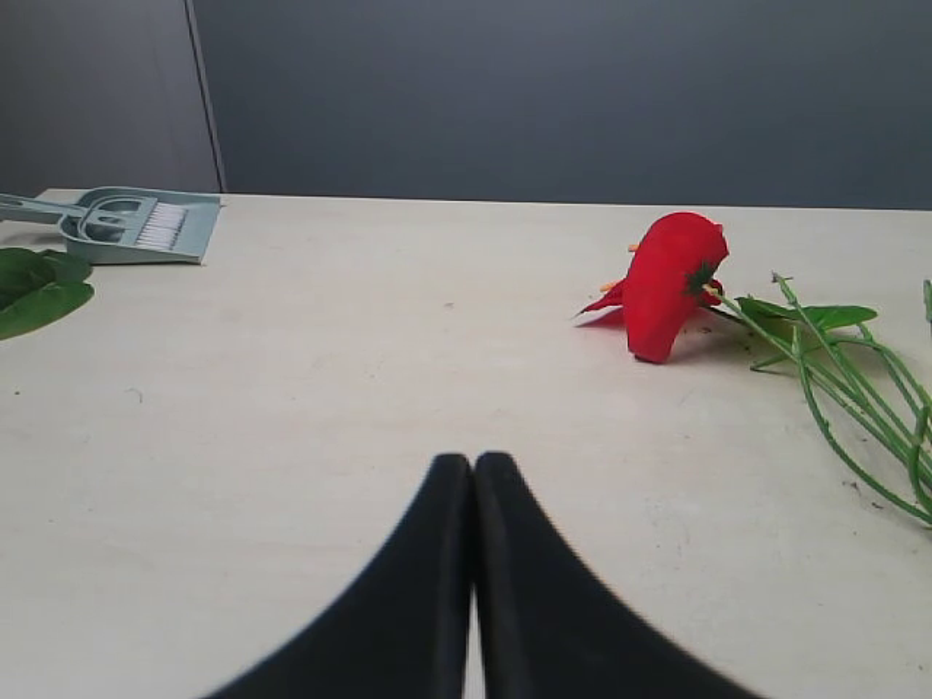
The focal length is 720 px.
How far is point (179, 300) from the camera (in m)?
0.53
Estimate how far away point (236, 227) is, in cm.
63.8
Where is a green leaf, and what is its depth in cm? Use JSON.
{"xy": [40, 296], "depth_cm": 51.8}
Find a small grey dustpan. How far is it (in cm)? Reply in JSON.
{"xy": [139, 227], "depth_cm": 60.3}
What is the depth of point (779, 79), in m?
0.89
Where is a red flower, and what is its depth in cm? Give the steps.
Position in the image: (674, 281)
Endpoints: (628, 339), (719, 223)
Size in pixels = √((719 − 628)² + (339 − 223)²) = 147 px
Real size ≈ 9.0 cm
Distance = focal length × real size / size in pixels = 720 × 9.0 / 147 = 44.1 cm
